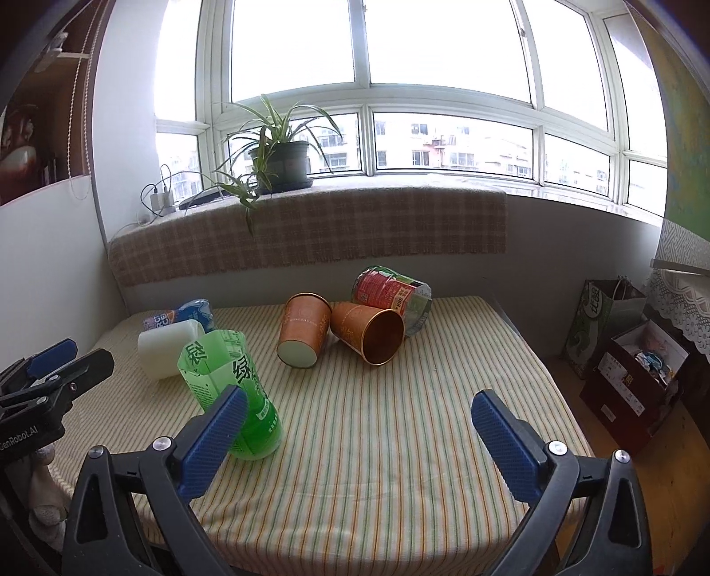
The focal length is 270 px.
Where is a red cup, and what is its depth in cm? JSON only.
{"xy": [391, 294], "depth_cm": 36.8}
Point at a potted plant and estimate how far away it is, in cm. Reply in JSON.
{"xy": [278, 166], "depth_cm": 54.3}
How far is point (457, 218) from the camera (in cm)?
47.3
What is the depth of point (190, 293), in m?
0.55
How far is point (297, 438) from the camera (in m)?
0.25
